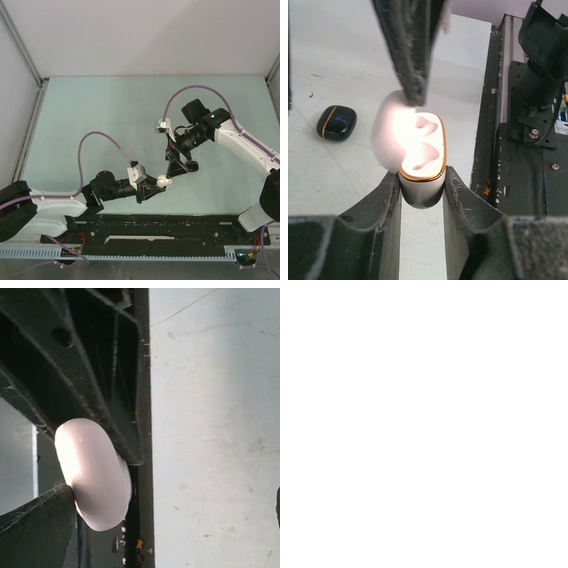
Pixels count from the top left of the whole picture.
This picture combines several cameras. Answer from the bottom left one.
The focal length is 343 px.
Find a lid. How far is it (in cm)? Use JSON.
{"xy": [92, 473], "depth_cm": 15.9}
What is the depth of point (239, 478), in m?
0.307
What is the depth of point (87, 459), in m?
0.159
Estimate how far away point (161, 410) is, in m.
0.339
